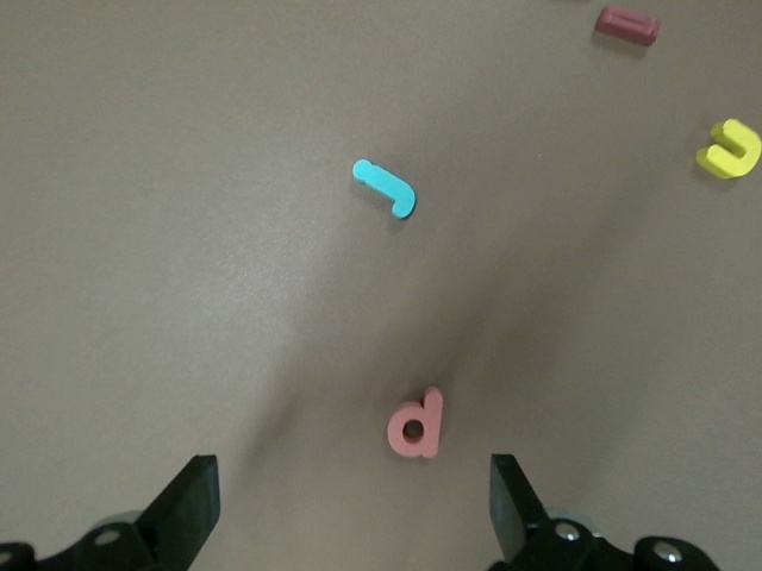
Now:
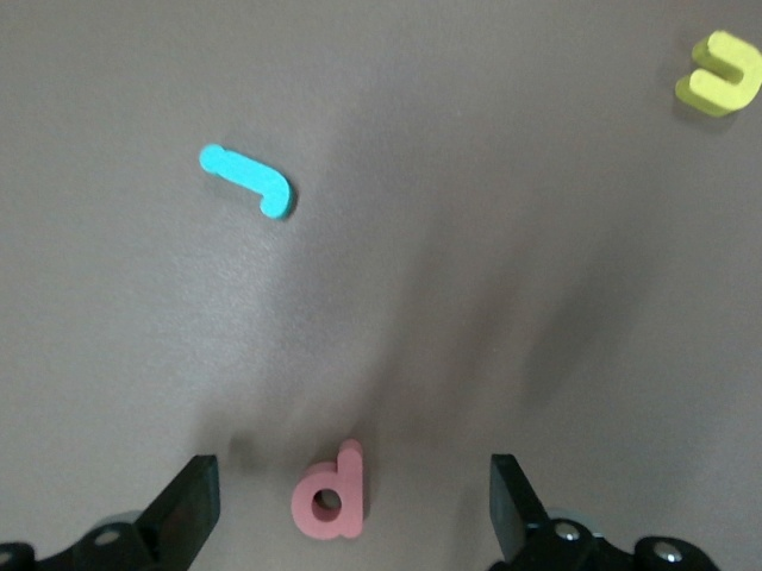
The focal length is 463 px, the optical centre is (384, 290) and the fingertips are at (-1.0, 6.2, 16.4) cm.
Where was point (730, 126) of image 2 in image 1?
[732, 187]
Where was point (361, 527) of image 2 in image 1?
[437, 450]
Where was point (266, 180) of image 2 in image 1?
[399, 189]
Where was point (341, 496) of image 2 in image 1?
[424, 426]
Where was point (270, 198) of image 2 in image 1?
[401, 202]
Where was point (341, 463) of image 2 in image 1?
[427, 401]
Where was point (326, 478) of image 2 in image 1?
[415, 411]
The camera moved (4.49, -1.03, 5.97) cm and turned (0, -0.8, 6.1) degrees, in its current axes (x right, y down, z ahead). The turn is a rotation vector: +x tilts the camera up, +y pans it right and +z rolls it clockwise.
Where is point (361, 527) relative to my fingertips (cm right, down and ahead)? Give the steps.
In image 1: (437, 450)
Lens distortion: small
With the camera's turn undone = (437, 450) rotated by (0, 0.8, -6.1) degrees = (460, 443)
Parallax in x = 460 - 361 = 99 px
Pixels from centre = 460 - 384 = 76 px
Depth = (focal length * move right - pixels from centre * move ahead) / parallax = (463 * 4.49 - 76 * 5.97) / 99 = (2078.87 - 453.72) / 99 = 1625.15 / 99 = 16.4 cm
Right of the camera = (x - centre x) * depth / focal length = (361 - 384) * 16.4 / 463 = -0.8 cm
Down from the camera = (y - centre y) * depth / focal length = (527 - 290) * 16.4 / 463 = 8.4 cm
Offset = (right, down, depth) - fingertips = (-0.8, 8.4, 16.4) - (-1.0, 6.2, 16.4) = (0.2, 2.2, 0.0) cm
If I closed now, would that point be between the fingertips? no
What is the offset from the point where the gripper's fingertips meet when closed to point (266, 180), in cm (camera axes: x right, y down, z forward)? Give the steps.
In image 1: (399, 189)
Lens distortion: small
With the camera's turn undone = (399, 189) rotated by (0, 0.8, -6.1) degrees = (395, 188)
Parallax in x = 395 - 266 = 129 px
Pixels from centre = 395 - 384 = 11 px
Depth = (focal length * move right - pixels from centre * move ahead) / parallax = (463 * 4.49 - 11 * 5.97) / 129 = (2078.87 - 65.67) / 129 = 2013.2 / 129 = 15.6 cm
Right of the camera = (x - centre x) * depth / focal length = (266 - 384) * 15.6 / 463 = -4.0 cm
Down from the camera = (y - centre y) * depth / focal length = (180 - 290) * 15.6 / 463 = -3.7 cm
Offset = (right, down, depth) - fingertips = (-4.0, -3.7, 15.6) - (-1.0, 6.2, 16.4) = (-3.0, -9.9, -0.8) cm
If I closed now, would that point be between the fingertips? no
